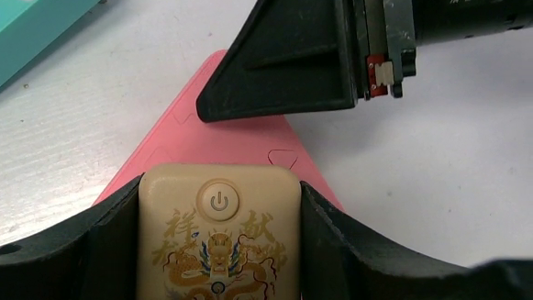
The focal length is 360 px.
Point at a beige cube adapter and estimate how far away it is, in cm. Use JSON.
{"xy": [219, 225], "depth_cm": 11.9}
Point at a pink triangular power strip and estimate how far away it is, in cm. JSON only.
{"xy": [256, 141], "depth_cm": 19.5}
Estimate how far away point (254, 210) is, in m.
0.120
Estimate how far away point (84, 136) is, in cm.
22.0
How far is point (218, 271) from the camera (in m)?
0.117
